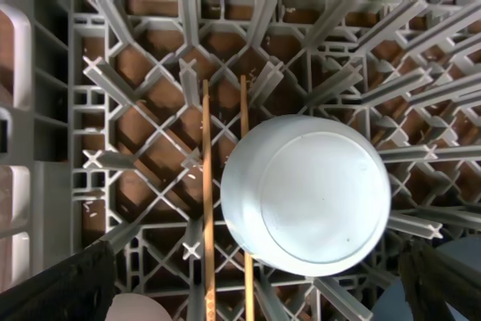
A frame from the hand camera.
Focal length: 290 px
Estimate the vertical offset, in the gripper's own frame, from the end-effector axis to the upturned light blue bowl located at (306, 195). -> down 2.2 cm
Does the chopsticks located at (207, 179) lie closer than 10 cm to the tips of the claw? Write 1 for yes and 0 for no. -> 0
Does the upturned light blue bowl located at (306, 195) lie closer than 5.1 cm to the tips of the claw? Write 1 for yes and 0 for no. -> 0
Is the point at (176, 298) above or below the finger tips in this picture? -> below
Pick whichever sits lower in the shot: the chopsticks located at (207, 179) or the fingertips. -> the fingertips
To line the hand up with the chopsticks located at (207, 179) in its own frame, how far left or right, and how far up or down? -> left 3.7 cm and down 4.2 cm
